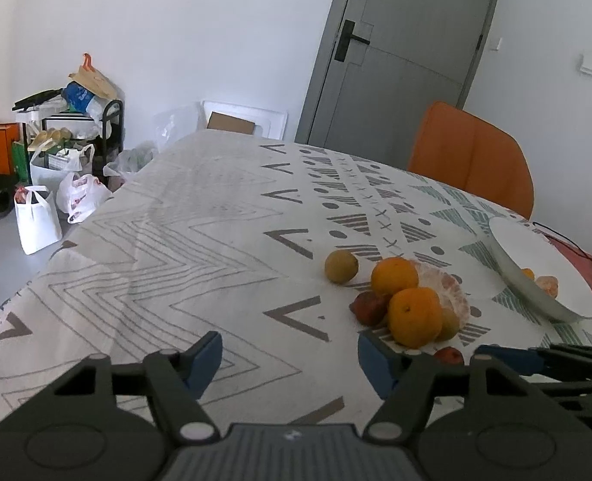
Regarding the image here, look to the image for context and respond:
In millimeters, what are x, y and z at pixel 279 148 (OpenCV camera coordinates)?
(-25, -144, 492)

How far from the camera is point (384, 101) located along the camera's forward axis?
159.8 centimetres

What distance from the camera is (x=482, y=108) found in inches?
56.07

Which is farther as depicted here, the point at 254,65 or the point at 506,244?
the point at 254,65

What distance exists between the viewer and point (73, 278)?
18.5cm

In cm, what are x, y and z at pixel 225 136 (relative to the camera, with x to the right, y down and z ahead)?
(-11.3, -17.0, 49.7)

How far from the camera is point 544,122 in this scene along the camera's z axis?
0.99 metres

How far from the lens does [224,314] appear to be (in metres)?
0.20

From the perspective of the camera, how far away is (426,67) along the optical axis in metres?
1.49

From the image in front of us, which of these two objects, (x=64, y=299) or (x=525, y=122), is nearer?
(x=64, y=299)

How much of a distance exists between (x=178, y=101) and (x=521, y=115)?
1721 millimetres

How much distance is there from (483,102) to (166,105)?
1715mm

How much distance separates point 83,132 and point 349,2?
154.0 centimetres

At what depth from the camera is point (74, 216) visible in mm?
1230

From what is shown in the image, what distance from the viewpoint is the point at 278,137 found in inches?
66.04

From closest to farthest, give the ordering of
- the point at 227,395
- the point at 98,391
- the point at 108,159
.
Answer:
the point at 98,391 → the point at 227,395 → the point at 108,159

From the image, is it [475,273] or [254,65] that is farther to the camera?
[254,65]

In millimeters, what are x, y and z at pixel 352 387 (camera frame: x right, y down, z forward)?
(34, 87, 176)

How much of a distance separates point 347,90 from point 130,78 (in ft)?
3.90

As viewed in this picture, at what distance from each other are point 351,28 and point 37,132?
73.12 inches

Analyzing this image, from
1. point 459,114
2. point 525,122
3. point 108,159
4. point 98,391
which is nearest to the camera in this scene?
point 98,391

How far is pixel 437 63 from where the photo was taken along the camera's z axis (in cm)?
146.7

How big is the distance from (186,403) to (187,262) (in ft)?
0.57
